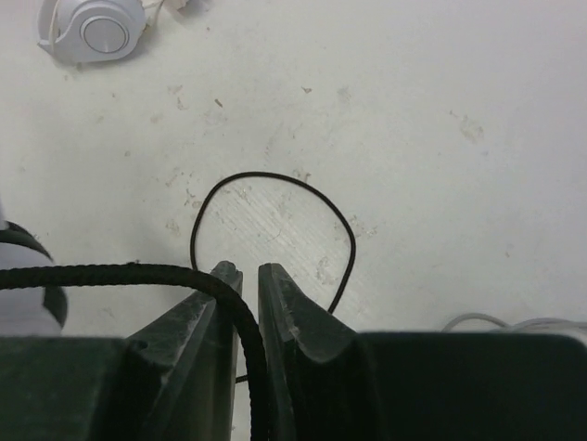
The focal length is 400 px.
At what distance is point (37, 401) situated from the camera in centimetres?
2.9

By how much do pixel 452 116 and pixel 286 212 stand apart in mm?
180

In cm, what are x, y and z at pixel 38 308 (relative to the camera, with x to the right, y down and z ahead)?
(-8.7, 3.0, 13.0)

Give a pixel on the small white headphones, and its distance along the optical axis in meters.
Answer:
(94, 26), 0.391 meters

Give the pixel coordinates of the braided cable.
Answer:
(99, 275)

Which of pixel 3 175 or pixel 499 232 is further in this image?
pixel 3 175

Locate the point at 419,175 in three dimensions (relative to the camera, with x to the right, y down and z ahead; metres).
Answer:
(0.114, -0.042, 0.379)

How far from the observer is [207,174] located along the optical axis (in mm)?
398

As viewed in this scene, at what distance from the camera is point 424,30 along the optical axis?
41.9 centimetres

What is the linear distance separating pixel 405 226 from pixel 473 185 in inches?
2.78

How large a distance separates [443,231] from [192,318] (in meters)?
0.315

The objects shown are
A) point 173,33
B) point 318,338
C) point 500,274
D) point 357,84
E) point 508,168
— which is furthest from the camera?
point 173,33

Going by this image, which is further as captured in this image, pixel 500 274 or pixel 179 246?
pixel 179 246

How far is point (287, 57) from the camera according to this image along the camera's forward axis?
0.426 m

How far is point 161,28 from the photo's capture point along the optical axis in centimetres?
45.2

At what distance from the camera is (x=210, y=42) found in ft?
1.445

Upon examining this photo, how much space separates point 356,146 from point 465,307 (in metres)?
0.171

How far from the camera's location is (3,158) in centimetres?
42.6

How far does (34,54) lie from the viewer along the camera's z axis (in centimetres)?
46.1
